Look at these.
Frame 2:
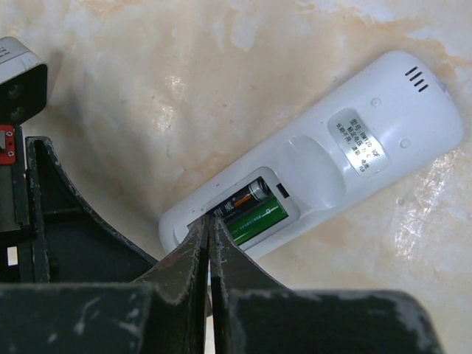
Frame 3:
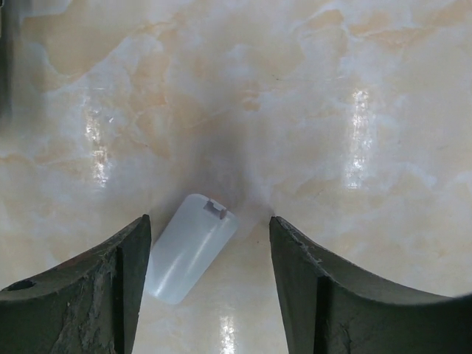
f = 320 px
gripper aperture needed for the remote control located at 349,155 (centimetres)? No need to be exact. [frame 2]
I'd say 4 centimeters.

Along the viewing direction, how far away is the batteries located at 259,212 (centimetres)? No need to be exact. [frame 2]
Maybe 14 centimeters.

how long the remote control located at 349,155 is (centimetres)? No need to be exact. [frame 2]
It measures roughly 14 centimeters.

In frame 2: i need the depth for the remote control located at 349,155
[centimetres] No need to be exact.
Close to 13 centimeters.

